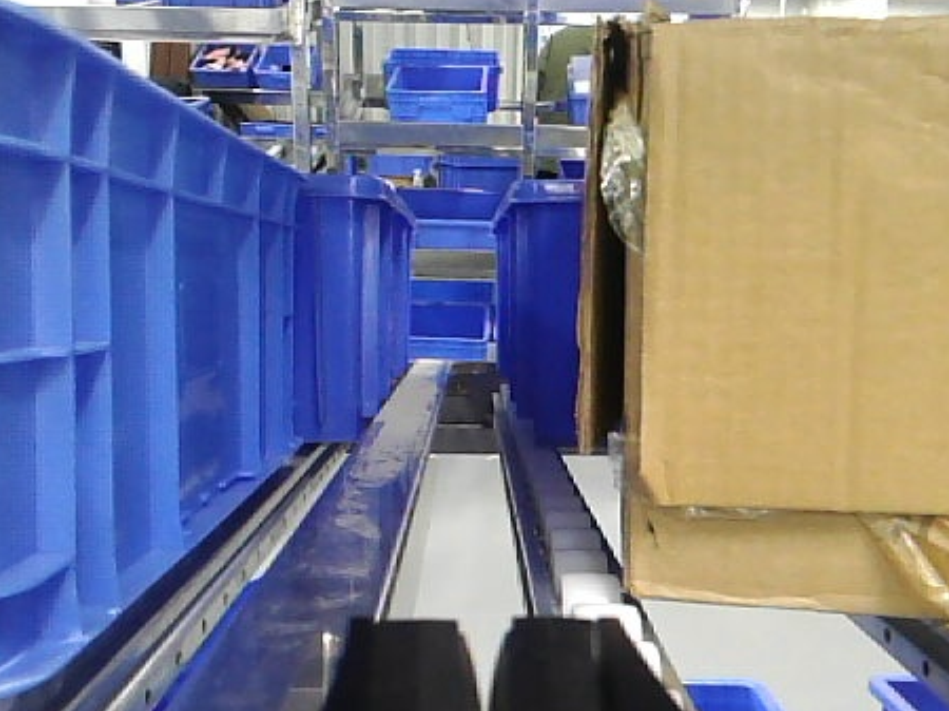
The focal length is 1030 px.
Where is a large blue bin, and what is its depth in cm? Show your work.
Position in the image: (353, 250)
Opposite edges: (345, 439), (357, 175)
Size in the image = √((357 - 345)² + (439 - 175)²) = 264 px
True size ≈ 16.2 cm
Depth = focal length × true size / size in the image = 1030 × 16.2 / 264 = 63.2 cm
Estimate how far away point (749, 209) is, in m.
0.317
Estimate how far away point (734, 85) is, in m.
0.315
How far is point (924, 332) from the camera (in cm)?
31.6
